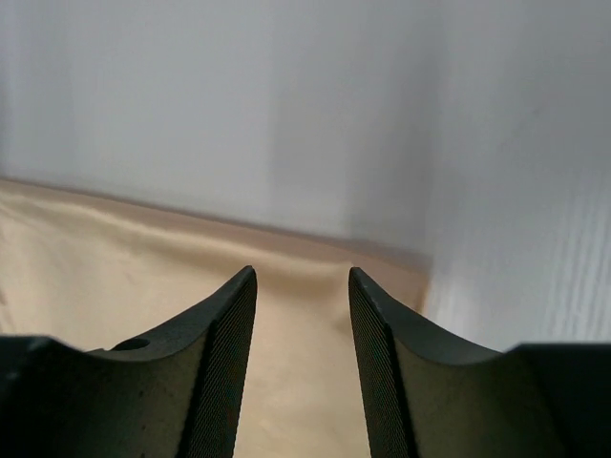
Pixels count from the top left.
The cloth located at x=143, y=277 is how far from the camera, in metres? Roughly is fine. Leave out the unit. 0.31
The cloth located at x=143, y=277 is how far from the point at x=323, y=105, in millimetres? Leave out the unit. 205
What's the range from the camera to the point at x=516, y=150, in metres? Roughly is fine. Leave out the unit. 0.18
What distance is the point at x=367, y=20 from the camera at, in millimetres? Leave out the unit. 202
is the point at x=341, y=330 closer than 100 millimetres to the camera Nope.
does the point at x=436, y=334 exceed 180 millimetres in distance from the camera Nope.
